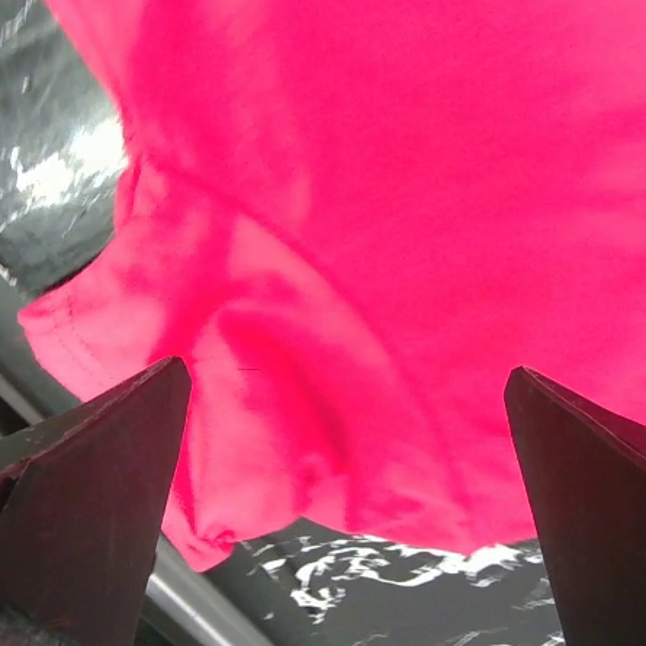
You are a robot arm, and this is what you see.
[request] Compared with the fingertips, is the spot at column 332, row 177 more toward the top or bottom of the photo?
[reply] The spot at column 332, row 177 is closer to the top edge than the fingertips.
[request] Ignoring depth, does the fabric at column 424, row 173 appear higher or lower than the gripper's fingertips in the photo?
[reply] The fabric at column 424, row 173 is higher in the photo.
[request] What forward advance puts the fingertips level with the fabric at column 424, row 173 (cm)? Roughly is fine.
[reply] Looks like 6 cm.
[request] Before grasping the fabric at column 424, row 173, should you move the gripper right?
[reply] Yes
